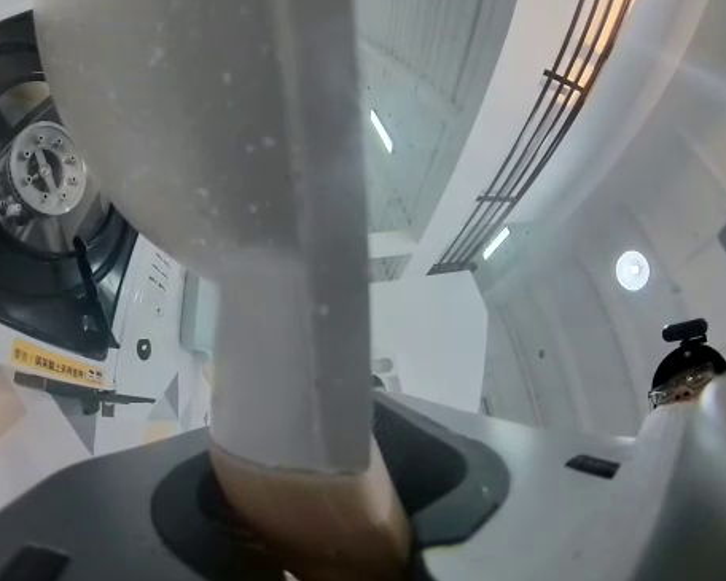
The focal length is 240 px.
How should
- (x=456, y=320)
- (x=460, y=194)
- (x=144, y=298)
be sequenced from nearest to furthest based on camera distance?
(x=144, y=298) < (x=460, y=194) < (x=456, y=320)

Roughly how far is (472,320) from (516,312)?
145.4cm

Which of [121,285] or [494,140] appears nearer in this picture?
[121,285]

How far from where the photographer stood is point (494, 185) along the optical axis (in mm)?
2620

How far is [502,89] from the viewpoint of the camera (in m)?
1.377

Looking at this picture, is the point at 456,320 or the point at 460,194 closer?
the point at 460,194

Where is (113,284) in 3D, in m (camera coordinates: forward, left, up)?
(0.147, 0.220, 0.003)

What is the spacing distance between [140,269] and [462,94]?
2.839 metres

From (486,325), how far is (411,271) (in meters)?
1.571

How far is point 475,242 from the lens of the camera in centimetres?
374.0

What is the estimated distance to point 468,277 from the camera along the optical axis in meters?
4.245

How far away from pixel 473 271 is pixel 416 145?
2.726m

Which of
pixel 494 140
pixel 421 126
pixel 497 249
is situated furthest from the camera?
pixel 497 249

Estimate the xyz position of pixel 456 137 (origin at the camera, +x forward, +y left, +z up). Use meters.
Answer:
(1.911, -0.881, 1.368)

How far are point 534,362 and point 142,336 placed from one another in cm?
554.9

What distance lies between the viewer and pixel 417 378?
3190 mm

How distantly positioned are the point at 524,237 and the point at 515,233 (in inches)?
8.01

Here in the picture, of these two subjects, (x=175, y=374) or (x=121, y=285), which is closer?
(x=121, y=285)

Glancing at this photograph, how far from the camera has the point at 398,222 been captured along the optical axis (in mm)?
3999

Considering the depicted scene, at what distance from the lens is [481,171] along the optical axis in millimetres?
2127

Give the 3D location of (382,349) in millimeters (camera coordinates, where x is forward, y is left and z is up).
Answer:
(3296, -281, -815)

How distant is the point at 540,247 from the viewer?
12.338 ft

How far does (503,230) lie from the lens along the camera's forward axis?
13.276 ft
